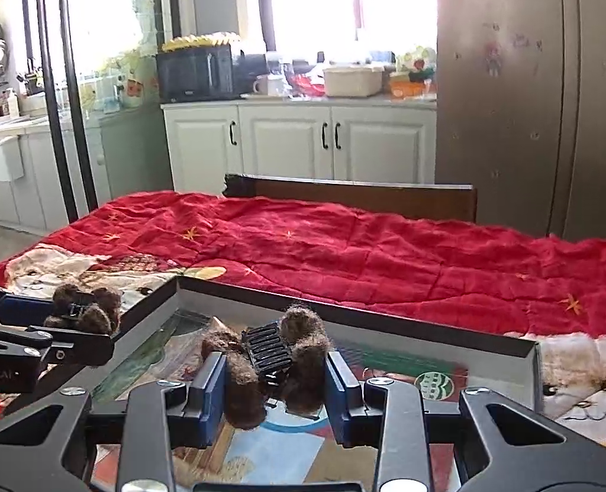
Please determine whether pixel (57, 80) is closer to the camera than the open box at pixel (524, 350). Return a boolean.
False
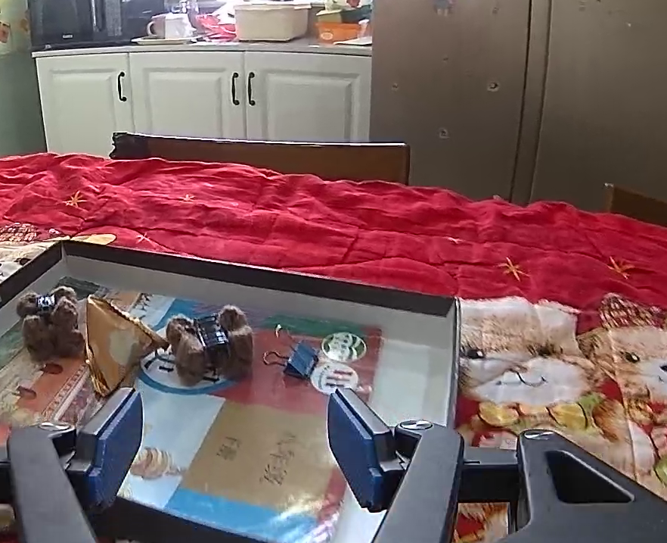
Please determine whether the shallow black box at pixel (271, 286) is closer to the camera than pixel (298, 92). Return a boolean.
True
